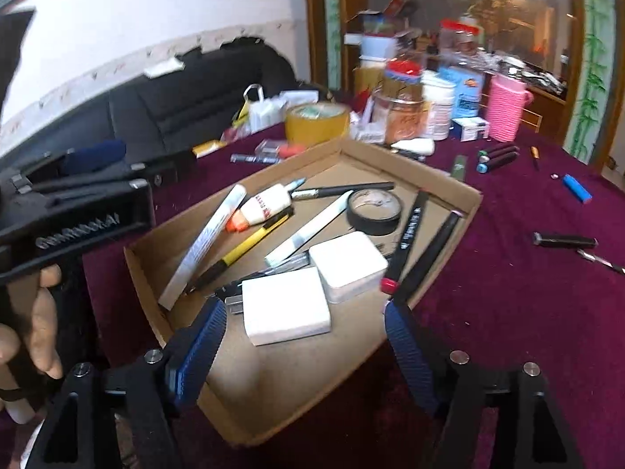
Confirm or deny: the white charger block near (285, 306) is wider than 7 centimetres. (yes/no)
no

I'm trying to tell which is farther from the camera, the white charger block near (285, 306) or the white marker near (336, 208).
The white marker.

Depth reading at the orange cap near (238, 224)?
Depth: 27.0 centimetres.

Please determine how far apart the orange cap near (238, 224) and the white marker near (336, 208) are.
roughly 10.1 centimetres

